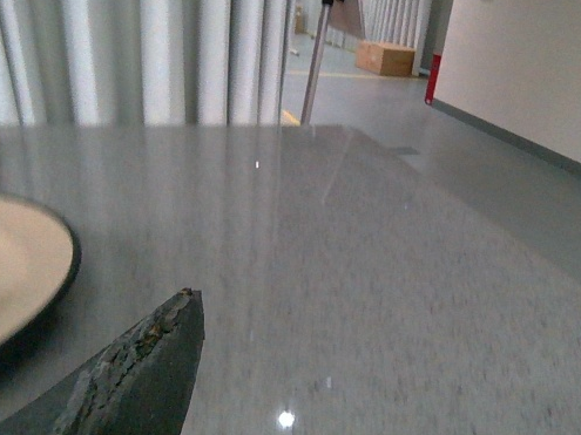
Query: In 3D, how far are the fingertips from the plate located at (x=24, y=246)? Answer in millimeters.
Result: 300 mm
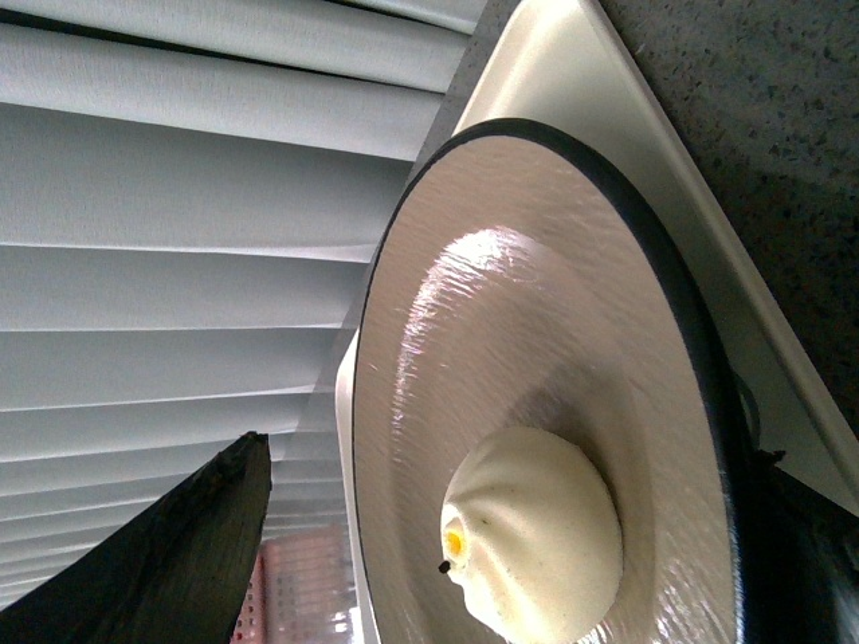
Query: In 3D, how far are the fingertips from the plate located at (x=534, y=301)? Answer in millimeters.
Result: 82 mm
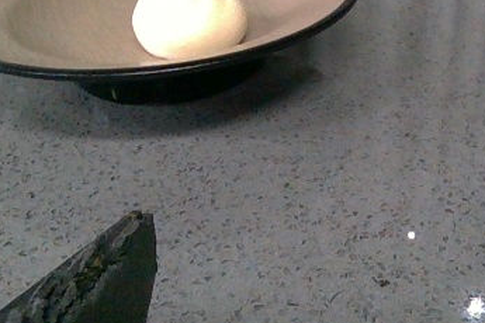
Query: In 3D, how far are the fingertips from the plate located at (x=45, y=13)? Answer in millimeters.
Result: 300 mm
